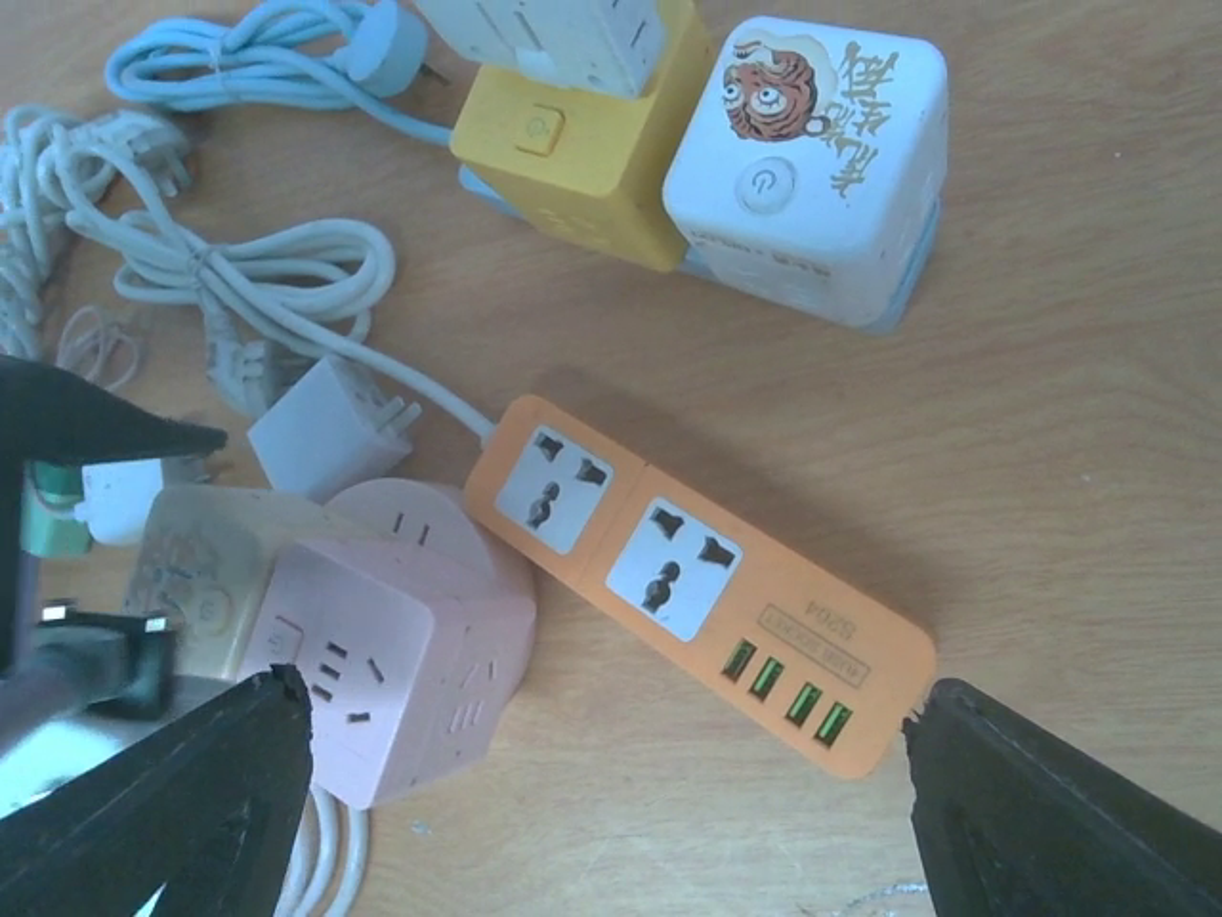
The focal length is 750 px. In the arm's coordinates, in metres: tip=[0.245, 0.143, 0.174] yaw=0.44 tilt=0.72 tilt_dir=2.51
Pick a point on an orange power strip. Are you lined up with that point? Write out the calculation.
Orange power strip: at (821, 663)
Going straight down, the gripper lands at: (791, 641)
Offset right in the picture ≈ 0.008 m
Offset up in the picture ≈ -0.006 m
Picture right, in the arm's axes = (cos(yaw), sin(yaw)) = (cos(0.44), sin(0.44)) = (0.905, 0.426)
Picture up, in the arm's axes = (-sin(yaw), cos(yaw)) = (-0.426, 0.905)
Move = offset right × picture right + offset up × picture up = 0.008 × (0.905, 0.426) + (-0.006) × (-0.426, 0.905) = (0.010, -0.002) m
Target = tip + move = (0.245, 0.143) + (0.010, -0.002) = (0.255, 0.141) m
Length of the move = √(0.010² + (-0.002)²) = 0.010 m
Lined up (within 0.02 m)? 0.010 < 0.02, so yes
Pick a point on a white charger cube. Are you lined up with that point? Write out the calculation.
White charger cube: at (808, 172)
Going straight down, the gripper lands at: (791, 641)
Offset right in the picture ≈ 0.017 m
Offset up in the picture ≈ 0.112 m
Picture right, in the arm's axes = (cos(yaw), sin(yaw)) = (cos(0.44), sin(0.44)) = (0.905, 0.426)
Picture up, in the arm's axes = (-sin(yaw), cos(yaw)) = (-0.426, 0.905)
Move = offset right × picture right + offset up × picture up = 0.017 × (0.905, 0.426) + 0.112 × (-0.426, 0.905) = (-0.032, 0.109) m
Target = tip + move = (0.245, 0.143) + (-0.032, 0.109) = (0.213, 0.252) m
Length of the move = √((-0.032)² + 0.109²) = 0.114 m
Lined up (within 0.02 m)? 0.114 ≥ 0.02, so no
